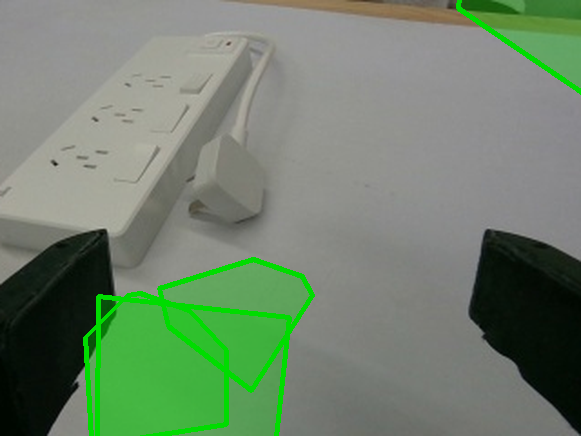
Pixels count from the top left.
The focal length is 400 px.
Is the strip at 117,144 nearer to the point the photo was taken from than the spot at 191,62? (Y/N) Y
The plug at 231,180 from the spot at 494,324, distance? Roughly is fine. 13 cm
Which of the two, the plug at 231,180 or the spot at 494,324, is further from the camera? the plug at 231,180
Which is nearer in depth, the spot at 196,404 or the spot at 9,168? the spot at 196,404
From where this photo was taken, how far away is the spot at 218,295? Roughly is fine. 18 cm
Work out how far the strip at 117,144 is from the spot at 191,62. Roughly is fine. 10 cm
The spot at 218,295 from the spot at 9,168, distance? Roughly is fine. 18 cm
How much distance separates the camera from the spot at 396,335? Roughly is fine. 16 cm
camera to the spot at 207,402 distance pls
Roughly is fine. 14 cm
